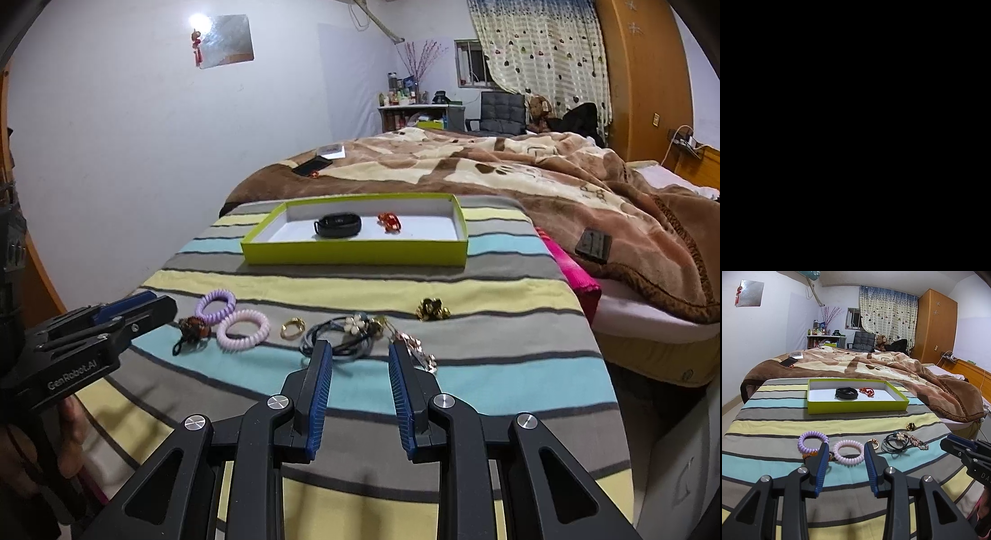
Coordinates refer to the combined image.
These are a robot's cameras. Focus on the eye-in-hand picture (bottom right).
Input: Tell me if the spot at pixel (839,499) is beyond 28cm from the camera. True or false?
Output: false
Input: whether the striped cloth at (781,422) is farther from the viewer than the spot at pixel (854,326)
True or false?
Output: false
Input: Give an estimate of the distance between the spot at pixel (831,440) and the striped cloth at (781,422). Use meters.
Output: 0.118m
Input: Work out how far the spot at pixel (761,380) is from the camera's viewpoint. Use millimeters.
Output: 618mm
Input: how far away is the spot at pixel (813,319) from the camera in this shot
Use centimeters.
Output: 221.7cm
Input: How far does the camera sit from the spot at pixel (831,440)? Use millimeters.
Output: 219mm
